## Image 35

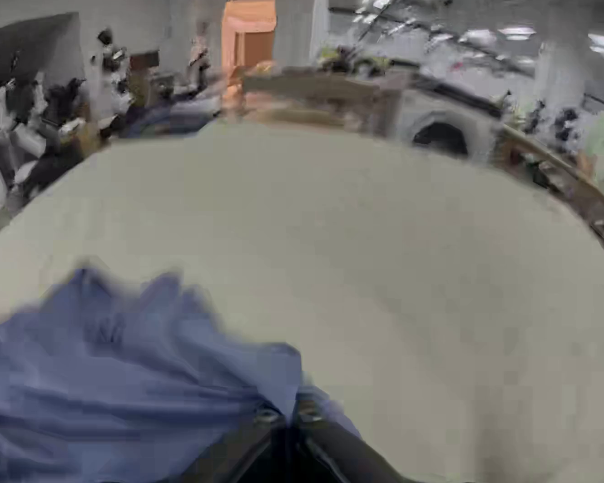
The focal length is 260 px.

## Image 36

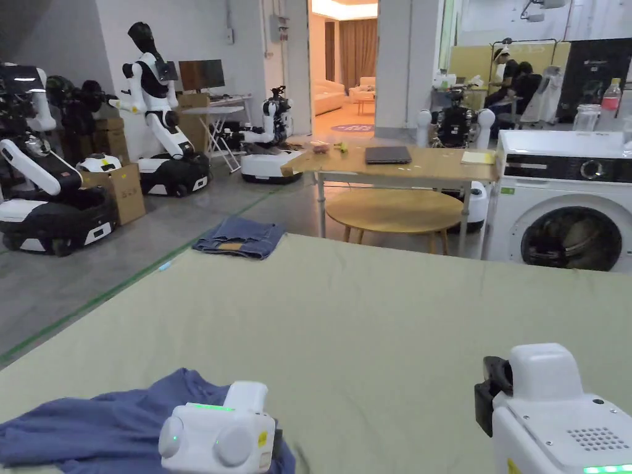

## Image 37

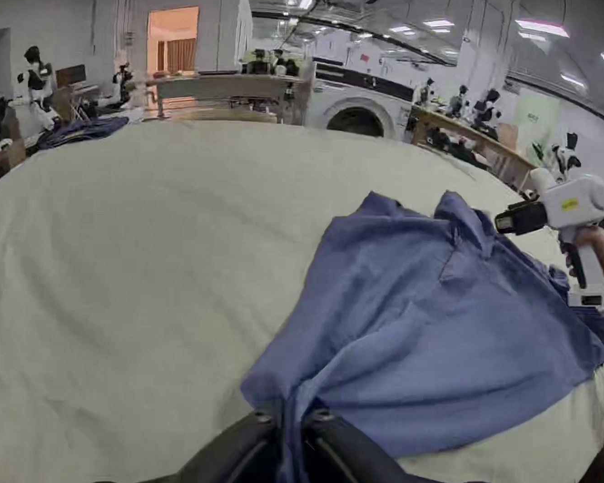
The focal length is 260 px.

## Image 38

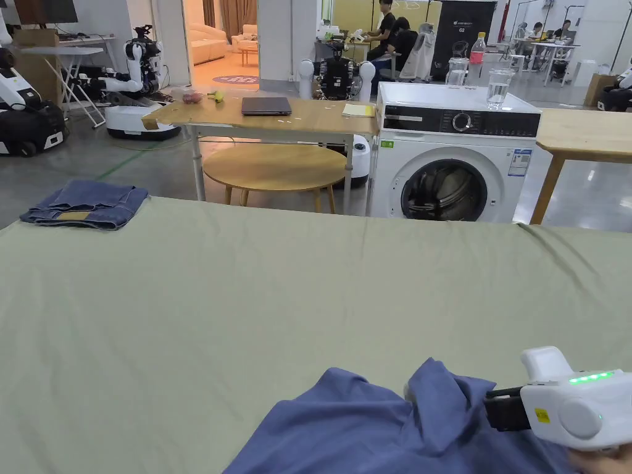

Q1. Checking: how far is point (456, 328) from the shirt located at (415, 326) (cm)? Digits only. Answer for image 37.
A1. 4.9

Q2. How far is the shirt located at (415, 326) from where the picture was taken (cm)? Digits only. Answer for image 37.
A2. 19.2

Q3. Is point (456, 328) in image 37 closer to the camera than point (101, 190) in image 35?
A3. Yes.

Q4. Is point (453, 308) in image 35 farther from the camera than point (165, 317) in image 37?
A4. Yes.

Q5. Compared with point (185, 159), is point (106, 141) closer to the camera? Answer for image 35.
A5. No.

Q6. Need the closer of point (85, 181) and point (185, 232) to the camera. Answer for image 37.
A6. point (185, 232)

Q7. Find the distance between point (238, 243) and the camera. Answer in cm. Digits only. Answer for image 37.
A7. 28.1

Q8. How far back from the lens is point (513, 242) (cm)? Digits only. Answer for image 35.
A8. 44.6

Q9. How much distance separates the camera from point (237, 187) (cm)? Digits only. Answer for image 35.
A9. 44.9

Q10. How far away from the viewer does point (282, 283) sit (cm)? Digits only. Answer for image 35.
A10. 28.4

